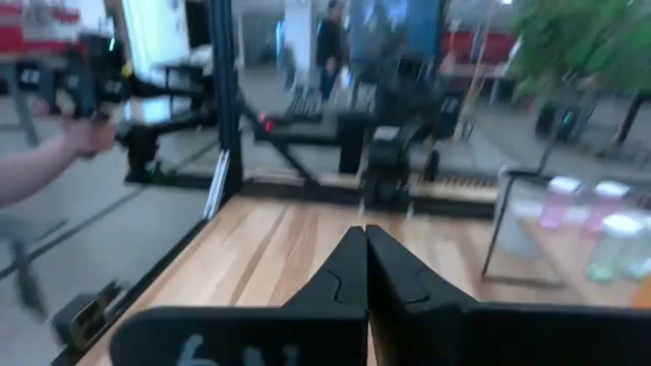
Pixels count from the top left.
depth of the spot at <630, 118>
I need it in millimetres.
around 3900 millimetres
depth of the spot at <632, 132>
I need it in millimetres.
around 3876 millimetres
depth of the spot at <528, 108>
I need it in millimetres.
around 5426 millimetres
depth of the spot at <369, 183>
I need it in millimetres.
around 754 millimetres
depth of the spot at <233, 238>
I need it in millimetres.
around 625 millimetres
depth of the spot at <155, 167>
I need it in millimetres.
around 838 millimetres
